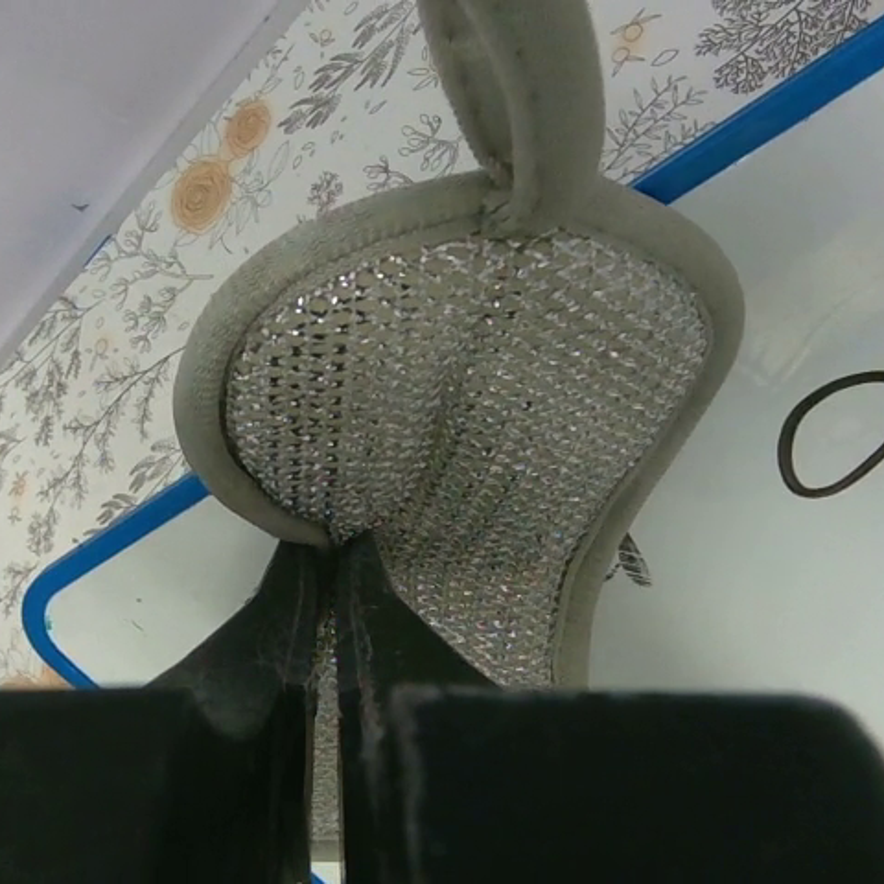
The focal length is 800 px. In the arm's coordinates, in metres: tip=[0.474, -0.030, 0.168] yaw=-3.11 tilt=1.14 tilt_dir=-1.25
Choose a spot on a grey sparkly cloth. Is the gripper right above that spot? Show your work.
Grey sparkly cloth: at (459, 354)
Going straight down, the gripper lands at: (329, 549)
Error right in the picture ≈ 0.039 m
Error up in the picture ≈ 0.024 m
Picture right, in the arm's axes = (cos(yaw), sin(yaw)) = (cos(-3.11), sin(-3.11)) = (-1.000, -0.032)
Picture up, in the arm's axes = (-sin(yaw), cos(yaw)) = (0.032, -1.000)
Move = error right * picture right + error up * picture up = 0.039 * (-1.000, -0.032) + 0.024 * (0.032, -1.000) = (-0.038, -0.025) m
New position = tip + move = (0.474, -0.030) + (-0.038, -0.025) = (0.436, -0.055) m
Distance to move = sqrt((-0.038)^2 + (-0.025)^2) = 0.045 m
Lined up (within 0.02 m)? 0.045 >= 0.02, so no
